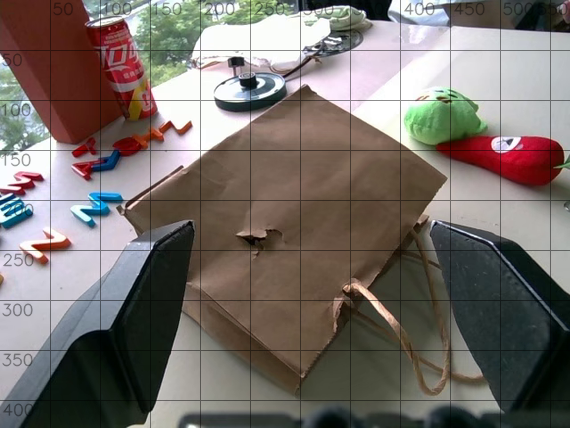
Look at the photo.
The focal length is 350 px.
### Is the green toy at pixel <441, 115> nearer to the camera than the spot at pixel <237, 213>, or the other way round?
the spot at pixel <237, 213>

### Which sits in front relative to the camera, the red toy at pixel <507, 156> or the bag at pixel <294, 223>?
the bag

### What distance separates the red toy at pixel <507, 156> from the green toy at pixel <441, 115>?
2.9 in

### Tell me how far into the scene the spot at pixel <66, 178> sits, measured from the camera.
17.8 in

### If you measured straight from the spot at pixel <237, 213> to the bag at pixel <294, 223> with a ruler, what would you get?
1.5 in

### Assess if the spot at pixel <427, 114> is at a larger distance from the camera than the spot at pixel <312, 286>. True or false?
true

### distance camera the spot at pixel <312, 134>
10.9 in

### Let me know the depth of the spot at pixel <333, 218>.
9.4 in

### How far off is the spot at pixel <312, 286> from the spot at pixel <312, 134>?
4.9 in

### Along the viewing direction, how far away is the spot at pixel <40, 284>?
12.4 in

